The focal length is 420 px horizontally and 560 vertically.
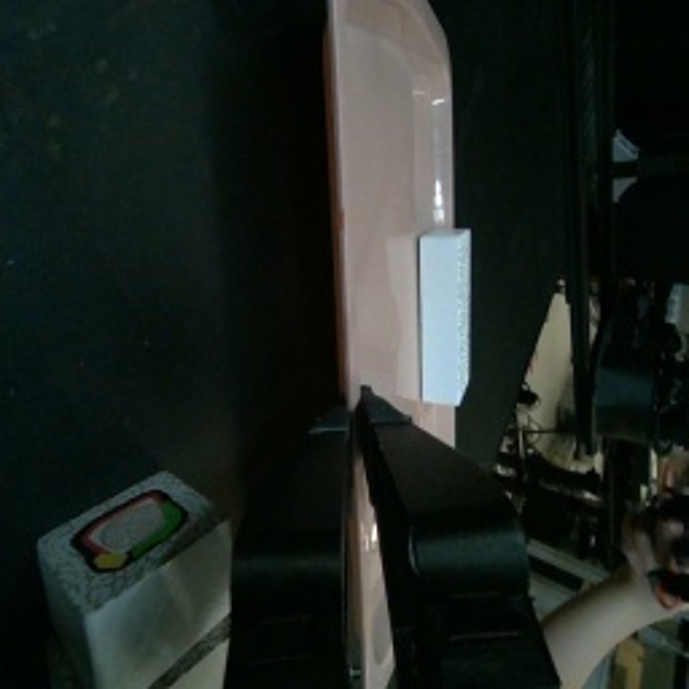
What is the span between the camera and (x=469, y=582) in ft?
0.23

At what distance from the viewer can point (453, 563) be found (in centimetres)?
7.1

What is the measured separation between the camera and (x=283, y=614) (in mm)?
69

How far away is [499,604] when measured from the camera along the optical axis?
7.2 cm

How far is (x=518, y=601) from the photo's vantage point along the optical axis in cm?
7.2

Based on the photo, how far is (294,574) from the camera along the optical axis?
6.9 cm
